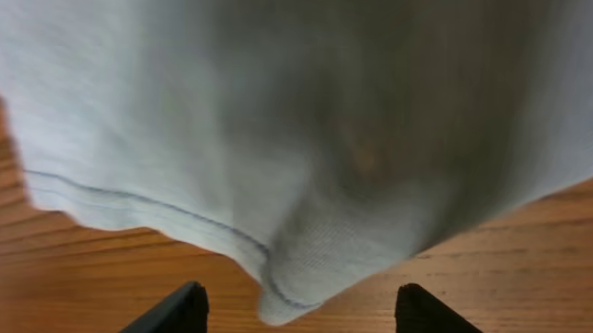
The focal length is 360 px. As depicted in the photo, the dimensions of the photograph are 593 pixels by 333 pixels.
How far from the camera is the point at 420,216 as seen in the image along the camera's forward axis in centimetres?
8.6

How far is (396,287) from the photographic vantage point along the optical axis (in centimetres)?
11.6

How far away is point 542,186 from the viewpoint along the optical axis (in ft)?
0.252

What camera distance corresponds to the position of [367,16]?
0.071m

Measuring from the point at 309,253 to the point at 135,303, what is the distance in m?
0.108

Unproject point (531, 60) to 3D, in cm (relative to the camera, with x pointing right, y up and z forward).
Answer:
(4.5, 2.0, 6.7)

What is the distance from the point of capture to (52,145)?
10.6 centimetres

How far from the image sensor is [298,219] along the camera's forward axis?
0.097 meters

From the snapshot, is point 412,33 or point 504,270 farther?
point 504,270

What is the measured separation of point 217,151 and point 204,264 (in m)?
0.055

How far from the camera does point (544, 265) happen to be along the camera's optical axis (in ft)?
0.320

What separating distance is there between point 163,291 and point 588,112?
153mm

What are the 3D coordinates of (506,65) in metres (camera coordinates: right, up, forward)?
(0.041, 0.020, 0.068)

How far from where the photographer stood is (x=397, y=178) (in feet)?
0.277

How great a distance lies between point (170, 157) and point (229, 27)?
0.042m

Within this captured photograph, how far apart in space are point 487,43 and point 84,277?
0.174m

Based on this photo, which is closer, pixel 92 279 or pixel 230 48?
pixel 230 48

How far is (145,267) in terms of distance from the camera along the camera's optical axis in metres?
0.142

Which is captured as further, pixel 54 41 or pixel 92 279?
pixel 92 279

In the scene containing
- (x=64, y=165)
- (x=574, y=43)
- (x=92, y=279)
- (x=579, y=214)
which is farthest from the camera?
(x=92, y=279)

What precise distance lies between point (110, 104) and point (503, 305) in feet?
0.427

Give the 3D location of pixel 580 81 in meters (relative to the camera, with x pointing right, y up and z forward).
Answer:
(0.054, 0.016, 0.067)

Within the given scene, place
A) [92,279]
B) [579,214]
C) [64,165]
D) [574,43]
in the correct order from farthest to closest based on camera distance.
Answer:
1. [92,279]
2. [64,165]
3. [579,214]
4. [574,43]
